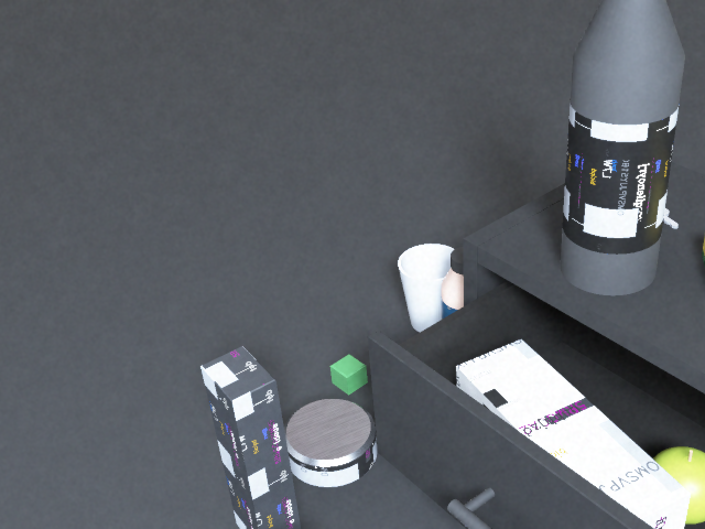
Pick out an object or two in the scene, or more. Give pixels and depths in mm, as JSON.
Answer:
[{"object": "box", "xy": [251, 441], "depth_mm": 690}, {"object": "can", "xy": [331, 442], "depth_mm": 824}, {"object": "cube", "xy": [348, 374], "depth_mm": 910}, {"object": "cup", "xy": [421, 290], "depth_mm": 947}]

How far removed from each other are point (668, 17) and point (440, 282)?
378 millimetres

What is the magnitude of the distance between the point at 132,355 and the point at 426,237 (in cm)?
38.3

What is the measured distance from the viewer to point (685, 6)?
66.27 inches

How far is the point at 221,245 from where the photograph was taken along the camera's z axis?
1164 mm

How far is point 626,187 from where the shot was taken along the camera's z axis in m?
0.68

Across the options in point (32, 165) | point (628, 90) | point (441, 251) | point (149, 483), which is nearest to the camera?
point (628, 90)

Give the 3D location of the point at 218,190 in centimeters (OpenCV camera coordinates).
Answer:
(-18.6, -10.3, 127.8)

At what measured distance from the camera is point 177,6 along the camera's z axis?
1920 mm

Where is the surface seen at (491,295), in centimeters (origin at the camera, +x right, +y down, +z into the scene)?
(12.4, 2.8, 82.6)

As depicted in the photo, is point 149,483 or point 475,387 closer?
point 475,387

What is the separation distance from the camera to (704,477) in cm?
71.4

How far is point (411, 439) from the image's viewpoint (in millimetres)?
767

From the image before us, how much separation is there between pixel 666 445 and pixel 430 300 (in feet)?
0.88

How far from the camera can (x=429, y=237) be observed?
114.1 centimetres

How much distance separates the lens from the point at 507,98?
143.7cm

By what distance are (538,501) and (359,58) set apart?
1.10 meters

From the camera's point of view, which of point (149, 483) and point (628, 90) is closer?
point (628, 90)
